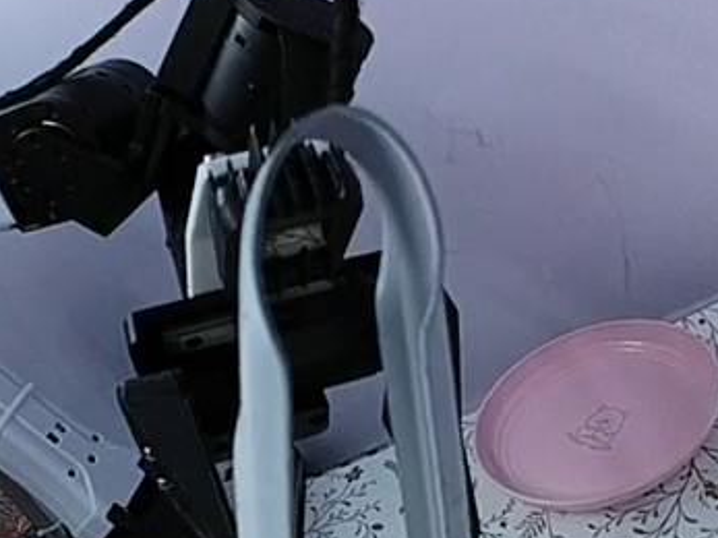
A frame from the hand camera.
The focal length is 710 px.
Of point 96,263 and point 485,437, the lower depth value goes to point 485,437.
From point 5,75 to point 125,98 it is 338 mm.
The direct distance between point 96,263 and point 92,499 works out to 271 mm.
The z-distance from the camera to point 627,135 is 589 mm.
The range from the camera to point 5,75 is 550 mm.
In the depth comparison of point 280,25 and point 92,499, the closer one is point 280,25.
From the viewpoint of this photo, point 125,98 is 298 mm away.
The actual distance between point 280,25 and point 627,135 is close to 439 mm.
